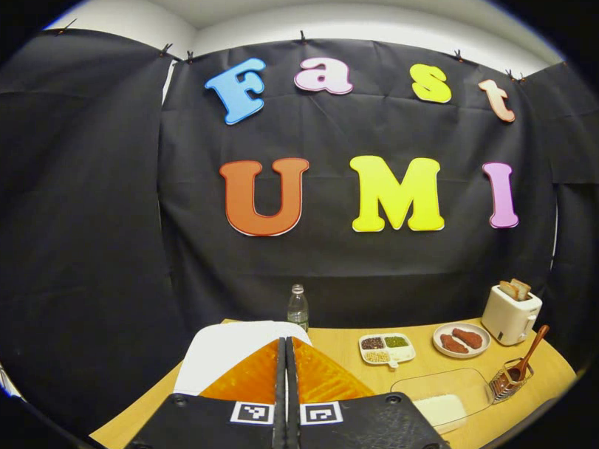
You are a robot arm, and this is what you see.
### What's the 3D distance the point at <153, 221> to the point at <472, 348>? Use a full sentence.
From the point at <153, 221> to the point at <472, 348> it is 44.4 inches.

### Locate a sectioned dish and estimate the distance from the camera (inches).
<386, 347>, 21.0 inches

